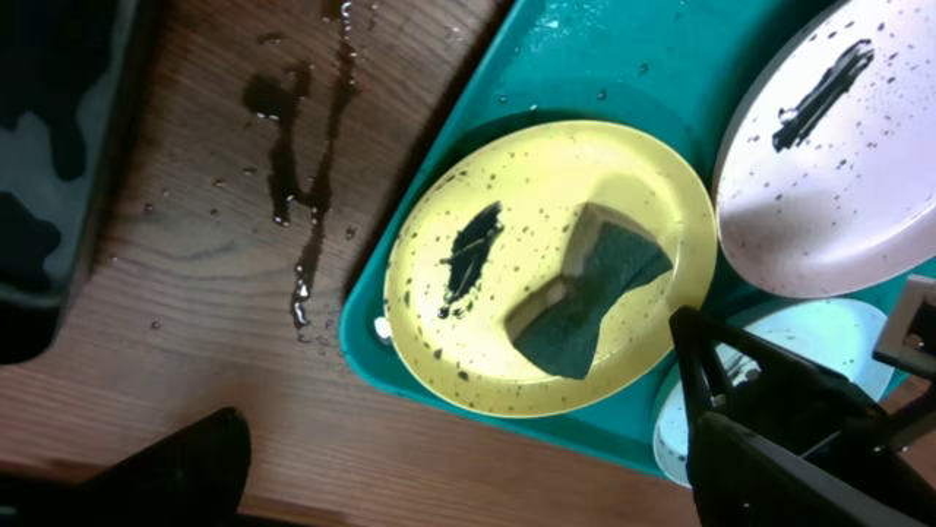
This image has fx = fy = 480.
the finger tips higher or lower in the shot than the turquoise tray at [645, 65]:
lower
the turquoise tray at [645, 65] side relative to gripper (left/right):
right
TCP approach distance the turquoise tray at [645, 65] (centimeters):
18
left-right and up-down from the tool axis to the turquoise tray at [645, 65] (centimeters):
9 right, then 6 up
